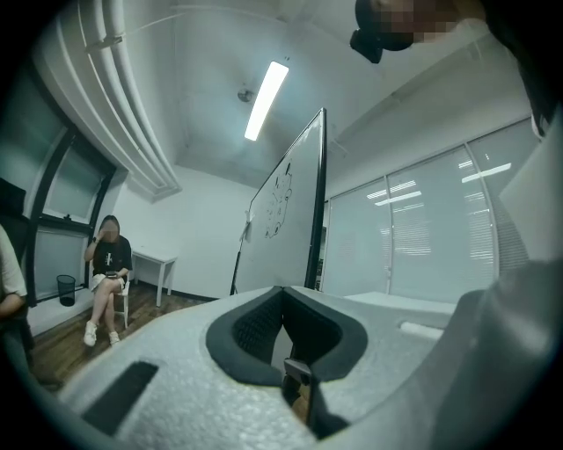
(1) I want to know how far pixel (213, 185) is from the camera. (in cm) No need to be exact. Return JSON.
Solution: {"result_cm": 256}
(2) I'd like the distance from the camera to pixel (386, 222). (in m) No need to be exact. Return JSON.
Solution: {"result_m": 1.42}
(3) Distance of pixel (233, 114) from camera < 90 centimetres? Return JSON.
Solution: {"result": false}
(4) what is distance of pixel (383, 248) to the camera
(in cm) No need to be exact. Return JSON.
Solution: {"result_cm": 137}
